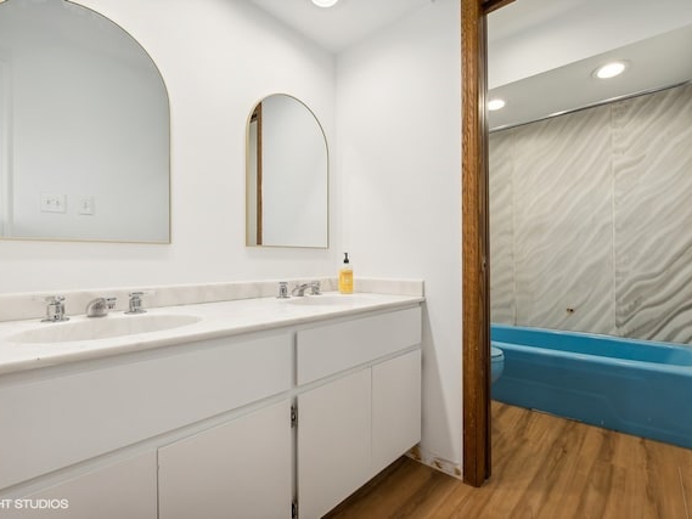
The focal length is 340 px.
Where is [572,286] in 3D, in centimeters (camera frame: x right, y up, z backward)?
(185, -22, -271)

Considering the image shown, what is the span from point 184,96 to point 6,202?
2.34ft

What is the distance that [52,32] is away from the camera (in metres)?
1.15

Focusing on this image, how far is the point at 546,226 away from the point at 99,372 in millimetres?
3093

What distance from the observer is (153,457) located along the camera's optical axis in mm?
784

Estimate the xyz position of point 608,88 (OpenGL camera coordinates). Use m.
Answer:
(1.74, 1.14, -2.20)

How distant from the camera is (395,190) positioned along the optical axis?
5.85 ft

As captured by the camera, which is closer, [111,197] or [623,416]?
[111,197]

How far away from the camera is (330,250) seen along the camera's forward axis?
2.01m

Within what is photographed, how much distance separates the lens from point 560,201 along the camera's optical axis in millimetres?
2740

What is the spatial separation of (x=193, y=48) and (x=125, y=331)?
117cm

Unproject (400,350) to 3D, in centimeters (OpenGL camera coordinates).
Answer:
(25, -41, -152)

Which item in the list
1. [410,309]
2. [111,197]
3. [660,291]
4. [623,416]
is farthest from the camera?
[660,291]

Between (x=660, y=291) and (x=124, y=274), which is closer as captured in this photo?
(x=124, y=274)

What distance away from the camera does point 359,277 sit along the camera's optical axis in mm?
1943

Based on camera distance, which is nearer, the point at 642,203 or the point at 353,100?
the point at 353,100

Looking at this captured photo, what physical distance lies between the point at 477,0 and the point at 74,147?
1719mm

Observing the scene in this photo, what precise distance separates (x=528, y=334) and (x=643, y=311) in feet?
2.60

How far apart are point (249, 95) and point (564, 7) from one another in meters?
1.74

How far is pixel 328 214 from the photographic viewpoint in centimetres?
200

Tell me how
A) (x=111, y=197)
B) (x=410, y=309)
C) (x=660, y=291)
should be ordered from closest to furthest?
(x=111, y=197)
(x=410, y=309)
(x=660, y=291)

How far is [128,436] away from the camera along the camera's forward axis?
0.74 metres

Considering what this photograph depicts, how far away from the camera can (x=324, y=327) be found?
118cm
